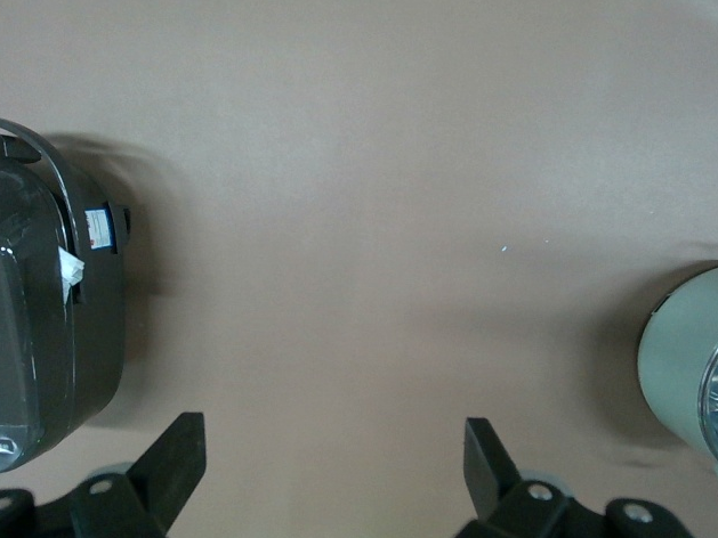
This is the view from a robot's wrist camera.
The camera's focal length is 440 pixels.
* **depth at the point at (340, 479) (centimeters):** 65
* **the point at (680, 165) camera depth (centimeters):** 55
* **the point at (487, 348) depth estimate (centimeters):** 60
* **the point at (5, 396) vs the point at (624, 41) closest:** point at (5, 396)
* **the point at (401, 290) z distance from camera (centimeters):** 60
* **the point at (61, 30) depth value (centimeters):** 57
